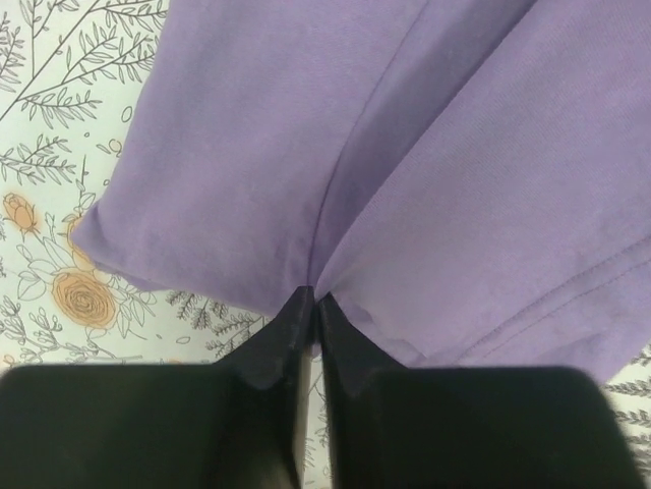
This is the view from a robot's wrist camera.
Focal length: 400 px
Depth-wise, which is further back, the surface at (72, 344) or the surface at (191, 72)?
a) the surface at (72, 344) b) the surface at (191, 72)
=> a) the surface at (72, 344)
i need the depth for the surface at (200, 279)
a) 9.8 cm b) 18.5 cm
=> b) 18.5 cm
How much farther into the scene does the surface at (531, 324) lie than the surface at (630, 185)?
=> 2.6 cm.
